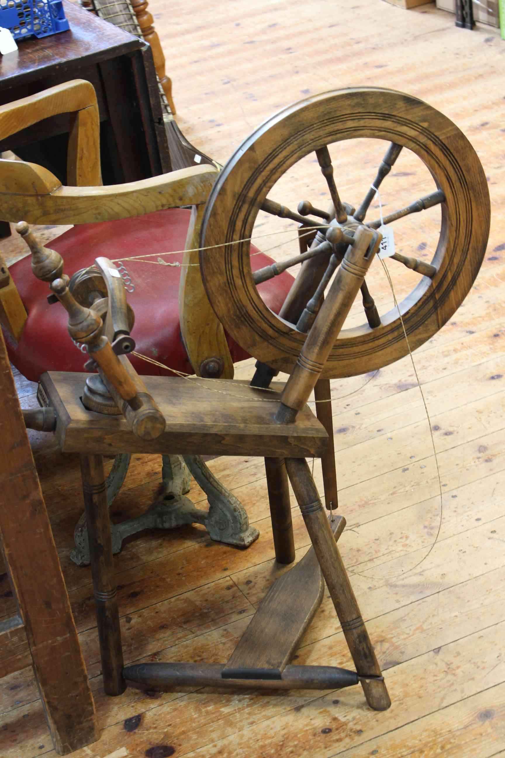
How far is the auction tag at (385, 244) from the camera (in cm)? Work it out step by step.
Edges: (383, 224), (384, 259)
Physical size ≈ 4.8 cm
Size in pixels = sqrt((384 - 383)^2 + (259 - 224)^2) = 35 px
Focal length ≈ 1720 px
Distance from the camera = focal length * physical size / size in pixels = 1720 * 4.8 / 35 = 235.9 cm
